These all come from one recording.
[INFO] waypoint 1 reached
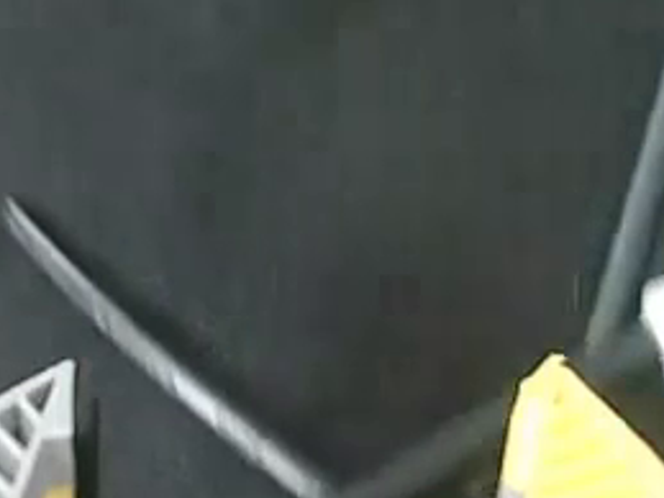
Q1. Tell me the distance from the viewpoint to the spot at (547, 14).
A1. It's about 178 mm away.

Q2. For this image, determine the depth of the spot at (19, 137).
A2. It's roughly 177 mm from the lens.

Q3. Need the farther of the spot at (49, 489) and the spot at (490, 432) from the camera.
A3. Farther: the spot at (490, 432)

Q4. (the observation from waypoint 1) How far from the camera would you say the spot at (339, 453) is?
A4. Somewhere near 173 mm.

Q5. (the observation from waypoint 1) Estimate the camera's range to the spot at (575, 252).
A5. It's 175 mm away.

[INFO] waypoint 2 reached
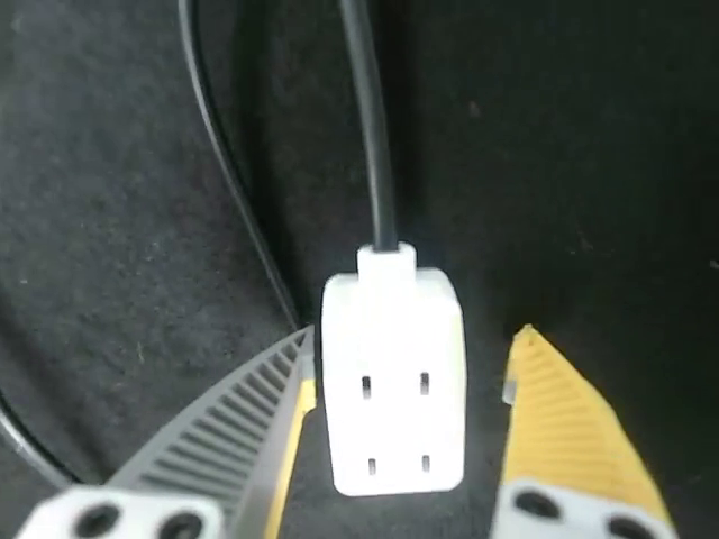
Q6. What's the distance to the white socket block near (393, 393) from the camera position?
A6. Approximately 104 mm.

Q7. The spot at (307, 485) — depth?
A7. Its depth is about 144 mm.

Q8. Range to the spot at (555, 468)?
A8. It's roughly 76 mm from the lens.

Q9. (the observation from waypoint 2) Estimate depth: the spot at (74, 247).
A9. Depth: 118 mm.

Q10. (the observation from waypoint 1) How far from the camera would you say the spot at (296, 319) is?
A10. Roughly 174 mm from the viewpoint.

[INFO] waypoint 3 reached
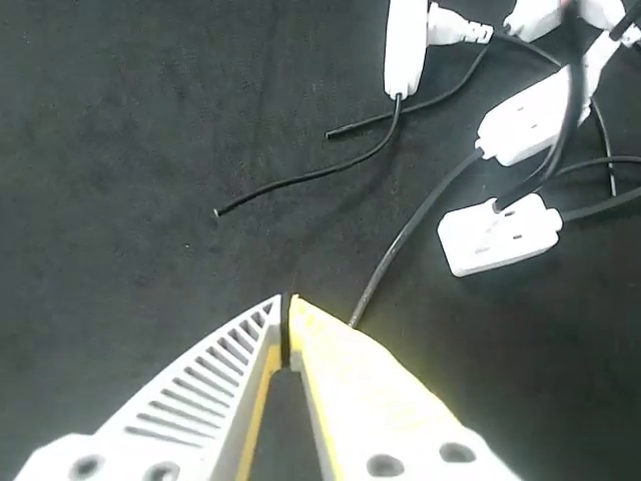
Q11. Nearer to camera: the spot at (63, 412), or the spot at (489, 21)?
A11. The nearer one is the spot at (63, 412).

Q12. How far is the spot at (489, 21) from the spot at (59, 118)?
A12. Close to 271 mm.

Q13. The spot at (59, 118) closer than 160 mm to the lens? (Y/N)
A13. N

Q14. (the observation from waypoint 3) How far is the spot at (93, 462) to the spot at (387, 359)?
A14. 59 mm or so.

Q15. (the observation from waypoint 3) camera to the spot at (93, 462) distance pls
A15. Approximately 71 mm.

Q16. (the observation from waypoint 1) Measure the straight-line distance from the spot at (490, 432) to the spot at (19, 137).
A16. roughly 83 mm

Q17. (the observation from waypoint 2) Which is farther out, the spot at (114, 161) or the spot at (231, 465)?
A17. It's the spot at (114, 161).

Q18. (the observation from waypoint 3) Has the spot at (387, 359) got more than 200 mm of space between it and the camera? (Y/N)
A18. N

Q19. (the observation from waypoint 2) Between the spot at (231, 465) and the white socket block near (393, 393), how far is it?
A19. 36 mm or so.

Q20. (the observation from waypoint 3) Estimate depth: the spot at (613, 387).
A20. The depth is 209 mm.

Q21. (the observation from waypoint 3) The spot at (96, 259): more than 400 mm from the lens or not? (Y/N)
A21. N

